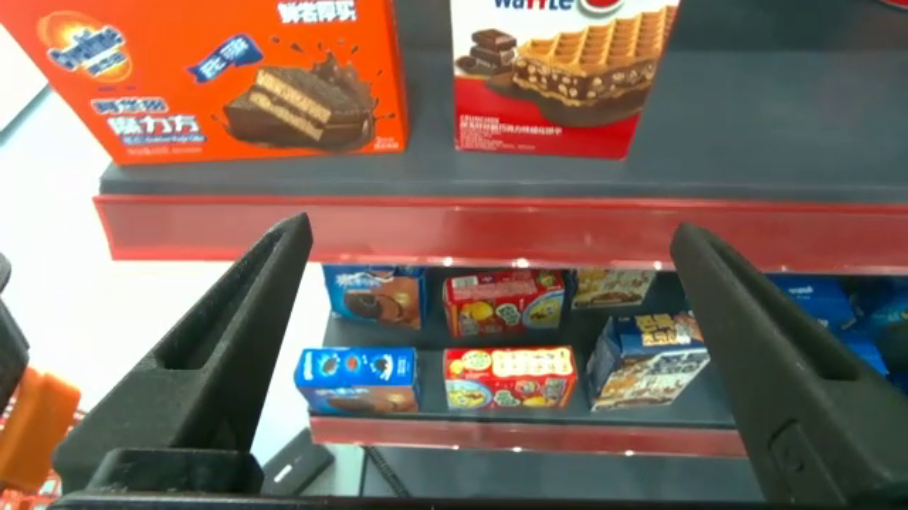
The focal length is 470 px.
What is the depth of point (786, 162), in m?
0.261
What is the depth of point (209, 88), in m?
0.228
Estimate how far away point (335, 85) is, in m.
0.229
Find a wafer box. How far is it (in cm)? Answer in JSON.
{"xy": [552, 78], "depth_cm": 22.3}
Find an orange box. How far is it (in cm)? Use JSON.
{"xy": [233, 78], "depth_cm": 22.4}
